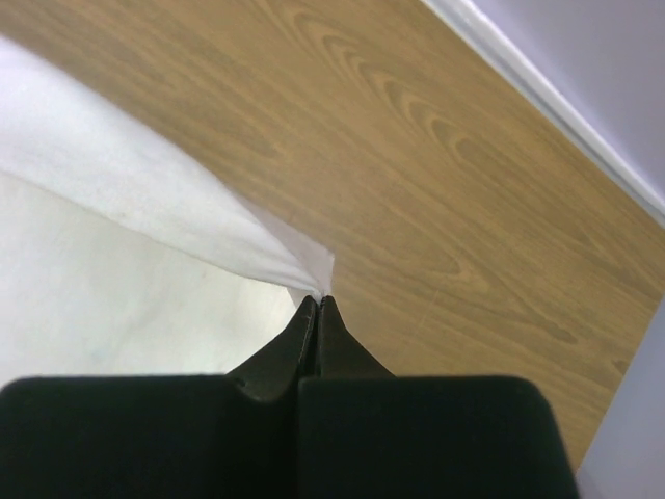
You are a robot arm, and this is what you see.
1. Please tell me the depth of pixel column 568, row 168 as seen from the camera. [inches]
Approximately 12.4 in.
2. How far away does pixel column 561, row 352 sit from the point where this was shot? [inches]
Approximately 13.1 in.
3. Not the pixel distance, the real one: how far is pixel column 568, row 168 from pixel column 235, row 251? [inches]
Approximately 10.6 in.
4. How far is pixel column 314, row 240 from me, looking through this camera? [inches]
Approximately 10.0 in.
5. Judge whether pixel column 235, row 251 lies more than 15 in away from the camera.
No.
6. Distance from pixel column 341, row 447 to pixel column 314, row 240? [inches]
Approximately 8.8 in.
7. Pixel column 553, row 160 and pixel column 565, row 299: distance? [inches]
Approximately 4.4 in.
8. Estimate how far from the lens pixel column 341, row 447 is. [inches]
Approximately 1.2 in.
